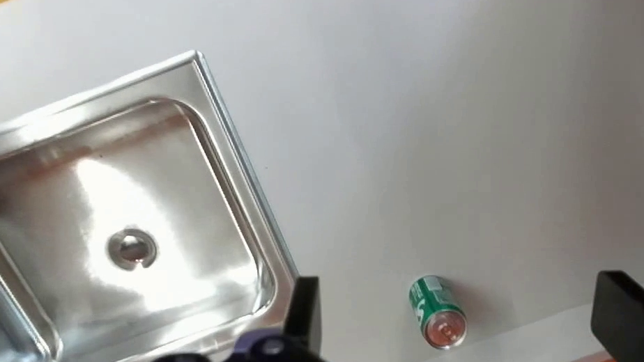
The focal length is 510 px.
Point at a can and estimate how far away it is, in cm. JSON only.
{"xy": [438, 312], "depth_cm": 60.7}
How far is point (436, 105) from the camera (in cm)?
62.3
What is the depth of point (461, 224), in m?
0.676
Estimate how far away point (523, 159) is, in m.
0.653
